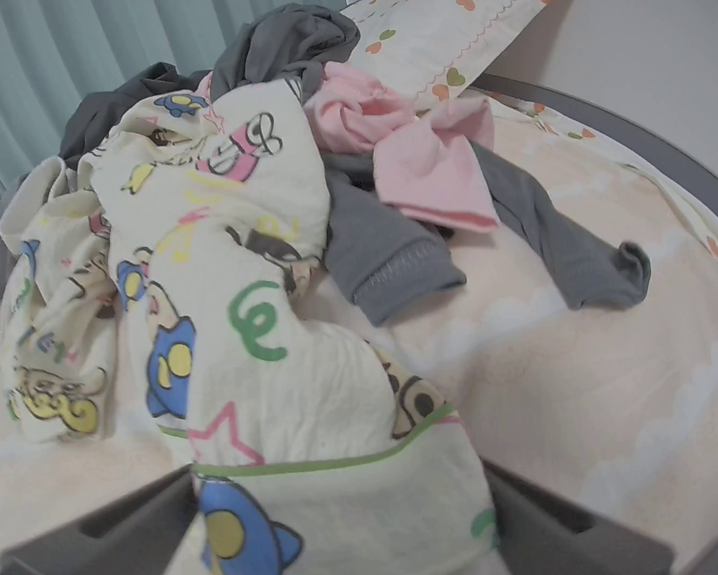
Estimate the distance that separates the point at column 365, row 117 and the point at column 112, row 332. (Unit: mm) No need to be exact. ~190 mm
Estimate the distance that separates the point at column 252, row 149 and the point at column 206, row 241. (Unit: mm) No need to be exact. ~58 mm
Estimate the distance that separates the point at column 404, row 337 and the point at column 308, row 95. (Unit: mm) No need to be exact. ~156 mm
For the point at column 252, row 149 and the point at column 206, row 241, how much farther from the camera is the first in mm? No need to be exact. About 32 mm further away.
